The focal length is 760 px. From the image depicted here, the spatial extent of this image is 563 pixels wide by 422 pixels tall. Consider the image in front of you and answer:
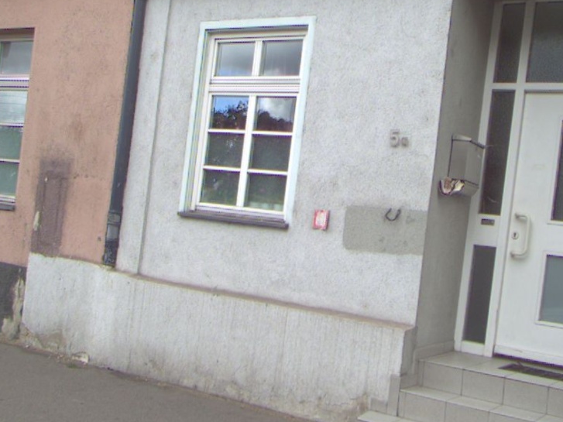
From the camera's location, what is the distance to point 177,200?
6.96 metres

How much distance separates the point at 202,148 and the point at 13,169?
8.31 ft

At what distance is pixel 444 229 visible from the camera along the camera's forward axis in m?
5.87

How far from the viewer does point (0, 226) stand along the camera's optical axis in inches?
317

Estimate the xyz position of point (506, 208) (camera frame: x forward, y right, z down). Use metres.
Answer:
(6.20, 1.83, -0.01)

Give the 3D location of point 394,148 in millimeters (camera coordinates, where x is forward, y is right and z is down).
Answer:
(5827, 860, -457)

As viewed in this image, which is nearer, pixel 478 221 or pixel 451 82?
pixel 451 82

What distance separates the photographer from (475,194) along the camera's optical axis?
615 centimetres

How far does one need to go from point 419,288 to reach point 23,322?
4204 mm

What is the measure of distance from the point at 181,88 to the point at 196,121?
1.18 ft

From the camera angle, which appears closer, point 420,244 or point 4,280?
point 420,244

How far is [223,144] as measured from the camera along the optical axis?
7.16 metres

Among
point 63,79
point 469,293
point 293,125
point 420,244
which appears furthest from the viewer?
point 63,79

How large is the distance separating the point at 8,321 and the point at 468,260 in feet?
15.3

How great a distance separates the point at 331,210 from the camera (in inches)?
240

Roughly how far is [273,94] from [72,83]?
2282 millimetres

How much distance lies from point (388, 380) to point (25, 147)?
457cm

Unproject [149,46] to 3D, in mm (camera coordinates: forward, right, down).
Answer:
(7237, -1231, -1468)

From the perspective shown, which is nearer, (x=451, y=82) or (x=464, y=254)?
(x=451, y=82)

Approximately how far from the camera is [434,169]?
5580 millimetres

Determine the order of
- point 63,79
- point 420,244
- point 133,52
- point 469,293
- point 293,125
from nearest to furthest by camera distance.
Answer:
point 420,244, point 469,293, point 293,125, point 133,52, point 63,79

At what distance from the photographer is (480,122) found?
6329 millimetres

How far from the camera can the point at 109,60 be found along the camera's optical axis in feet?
24.3
